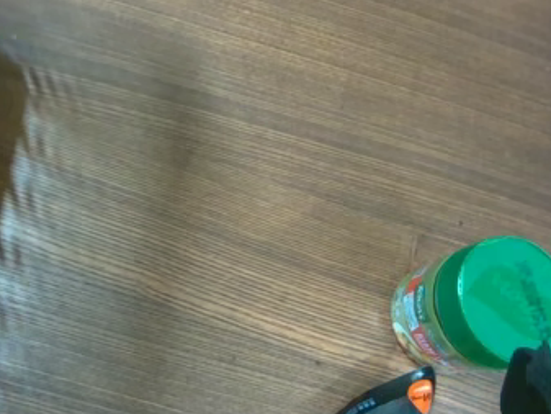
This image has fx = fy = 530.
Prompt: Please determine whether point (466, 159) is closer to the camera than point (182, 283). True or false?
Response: false

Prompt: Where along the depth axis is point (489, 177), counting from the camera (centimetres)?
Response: about 40.0 cm

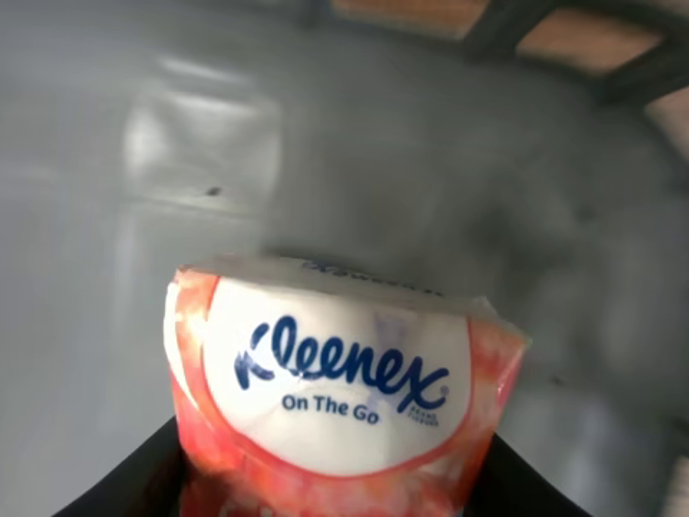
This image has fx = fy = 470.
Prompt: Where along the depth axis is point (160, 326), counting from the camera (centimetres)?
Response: about 11.3 cm

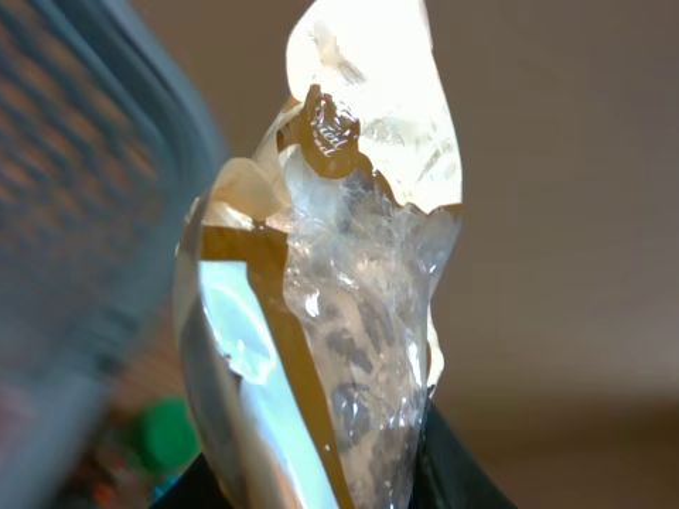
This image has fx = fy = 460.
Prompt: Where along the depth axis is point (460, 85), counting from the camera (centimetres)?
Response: about 50.8 cm

